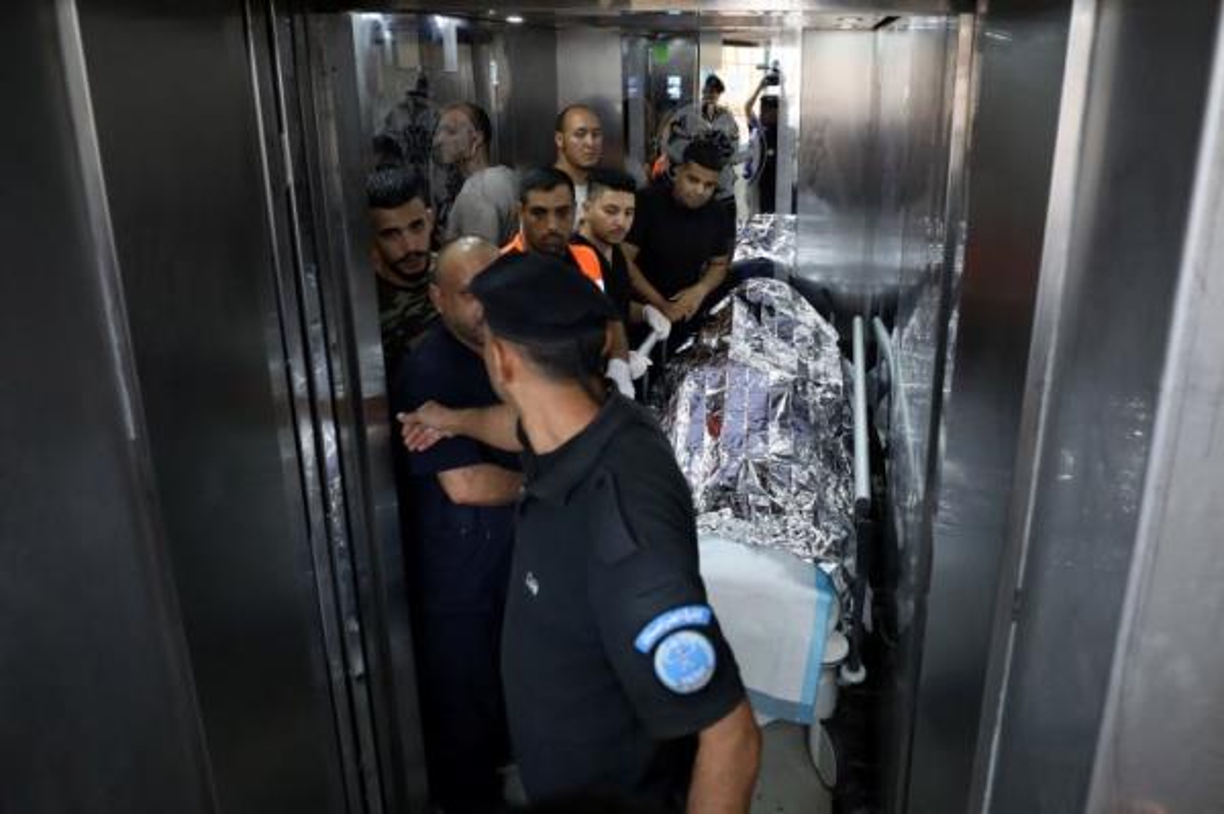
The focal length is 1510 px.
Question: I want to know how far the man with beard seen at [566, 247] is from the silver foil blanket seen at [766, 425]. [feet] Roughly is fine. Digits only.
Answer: 3

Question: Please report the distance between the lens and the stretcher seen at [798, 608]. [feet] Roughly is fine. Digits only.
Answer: 11

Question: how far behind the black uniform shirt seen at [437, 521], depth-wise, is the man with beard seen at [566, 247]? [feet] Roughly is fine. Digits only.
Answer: 3

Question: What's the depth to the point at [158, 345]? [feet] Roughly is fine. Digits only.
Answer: 7

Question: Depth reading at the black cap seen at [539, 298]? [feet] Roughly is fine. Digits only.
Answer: 9

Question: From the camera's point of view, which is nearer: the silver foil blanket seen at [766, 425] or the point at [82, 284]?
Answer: point at [82, 284]

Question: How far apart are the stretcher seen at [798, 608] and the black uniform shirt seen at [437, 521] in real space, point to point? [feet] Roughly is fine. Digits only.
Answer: 3

